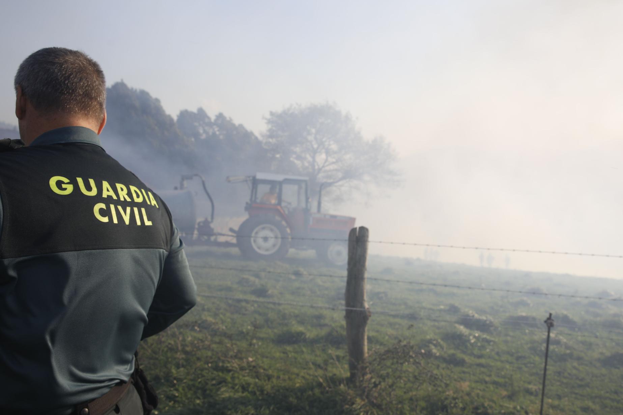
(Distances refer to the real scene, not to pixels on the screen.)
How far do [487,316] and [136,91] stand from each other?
2730 centimetres

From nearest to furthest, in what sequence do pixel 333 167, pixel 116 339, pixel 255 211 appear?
pixel 116 339, pixel 255 211, pixel 333 167

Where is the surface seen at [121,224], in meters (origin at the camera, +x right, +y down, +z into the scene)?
(-0.72, 0.06, 1.51)

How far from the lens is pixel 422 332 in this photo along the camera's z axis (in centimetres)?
700

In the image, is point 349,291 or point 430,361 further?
point 430,361

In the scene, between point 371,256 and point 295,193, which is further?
point 371,256

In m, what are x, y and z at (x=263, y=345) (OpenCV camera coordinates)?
(-0.69, 1.99, 5.68)

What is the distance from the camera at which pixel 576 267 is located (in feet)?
140

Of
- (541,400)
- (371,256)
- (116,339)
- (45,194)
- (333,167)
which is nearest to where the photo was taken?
(45,194)

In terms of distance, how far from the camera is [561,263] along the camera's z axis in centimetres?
4288

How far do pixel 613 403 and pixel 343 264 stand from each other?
1003cm

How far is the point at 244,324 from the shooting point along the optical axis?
6687 mm

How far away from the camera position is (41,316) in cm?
128

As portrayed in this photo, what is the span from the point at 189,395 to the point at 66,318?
3.12 m

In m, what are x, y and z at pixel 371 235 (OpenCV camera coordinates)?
(6.37, 2.95, 41.90)

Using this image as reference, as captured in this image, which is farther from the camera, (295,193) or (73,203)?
(295,193)

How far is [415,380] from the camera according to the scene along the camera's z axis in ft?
15.2

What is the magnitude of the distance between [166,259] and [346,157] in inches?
1119

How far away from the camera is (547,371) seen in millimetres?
5627

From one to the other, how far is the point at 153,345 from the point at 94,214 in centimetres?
399

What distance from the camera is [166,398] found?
13.0 feet

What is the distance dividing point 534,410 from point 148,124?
25793mm

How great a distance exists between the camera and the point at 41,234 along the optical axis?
1273 millimetres
